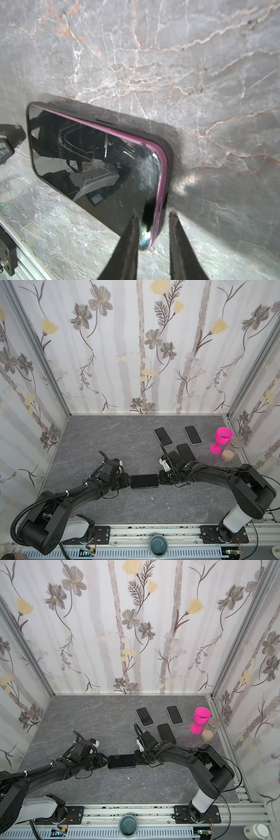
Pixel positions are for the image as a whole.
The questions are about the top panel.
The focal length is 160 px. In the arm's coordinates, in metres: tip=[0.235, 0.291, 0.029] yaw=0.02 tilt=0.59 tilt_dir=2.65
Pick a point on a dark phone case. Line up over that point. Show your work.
Dark phone case: pixel (170, 155)
Spot straight below the gripper: (153, 221)
Gap right in the image ≈ 0.006 m
Gap up in the image ≈ 0.037 m
Image right, in the arm's axes = (cos(yaw), sin(yaw)) = (cos(0.02), sin(0.02)) = (1.000, 0.020)
Image up, in the arm's axes = (-sin(yaw), cos(yaw)) = (-0.020, 1.000)
Move = gap right × image right + gap up × image up = 0.006 × (1.000, 0.020) + 0.037 × (-0.020, 1.000) = (0.005, 0.037) m
Goal = tip + move = (0.235, 0.291) + (0.005, 0.037) = (0.240, 0.328) m
Distance to move = √(0.005² + 0.037²) = 0.037 m
Lined up already (within 0.02 m)? 0.037 ≥ 0.02, so no
